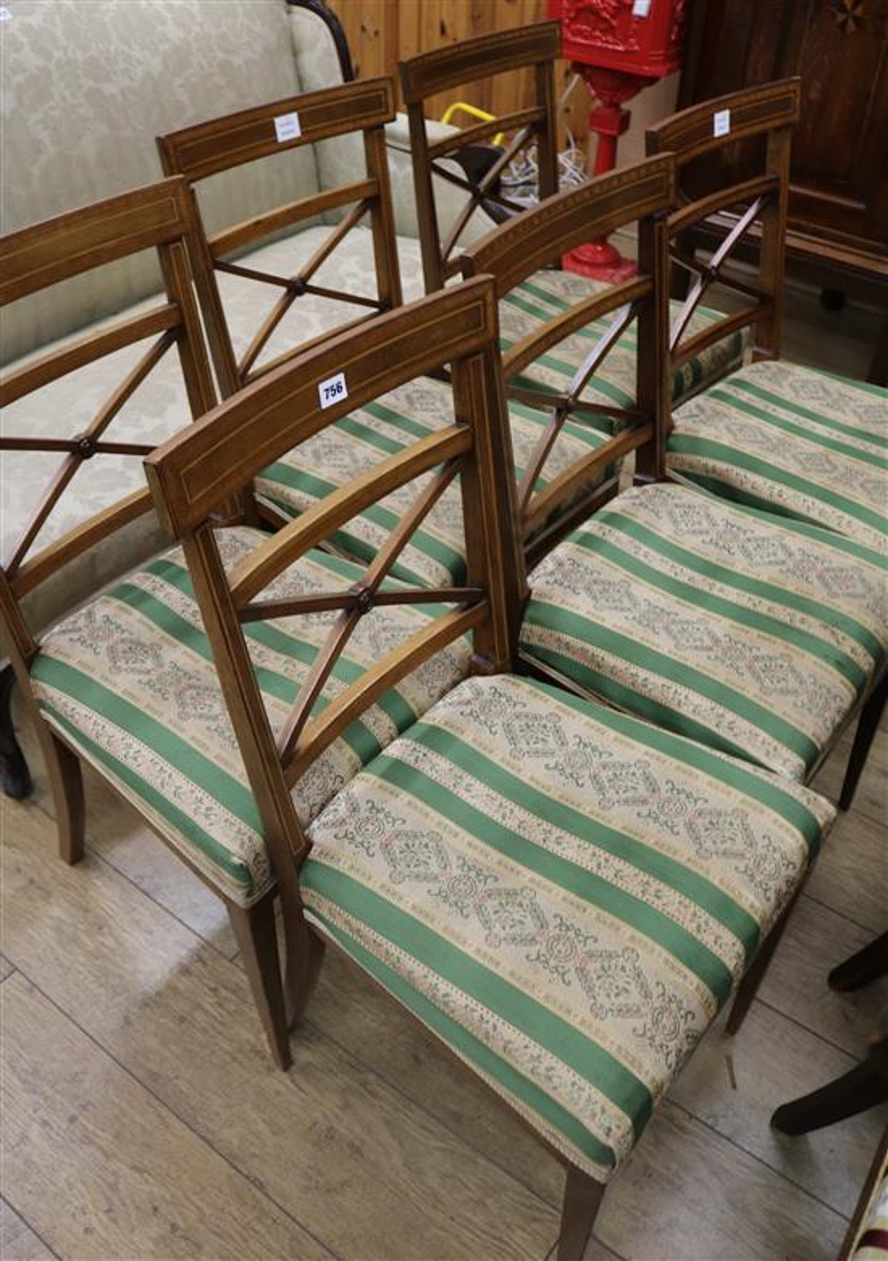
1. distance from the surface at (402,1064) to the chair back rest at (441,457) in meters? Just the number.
0.70
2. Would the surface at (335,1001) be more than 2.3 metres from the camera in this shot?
no
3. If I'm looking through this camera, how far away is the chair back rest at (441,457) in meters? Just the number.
1.29
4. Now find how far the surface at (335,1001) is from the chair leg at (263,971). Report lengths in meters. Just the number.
0.21
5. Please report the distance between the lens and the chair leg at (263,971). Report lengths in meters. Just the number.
1.42
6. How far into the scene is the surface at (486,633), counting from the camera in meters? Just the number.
1.45
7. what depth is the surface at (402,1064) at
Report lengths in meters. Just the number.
1.55
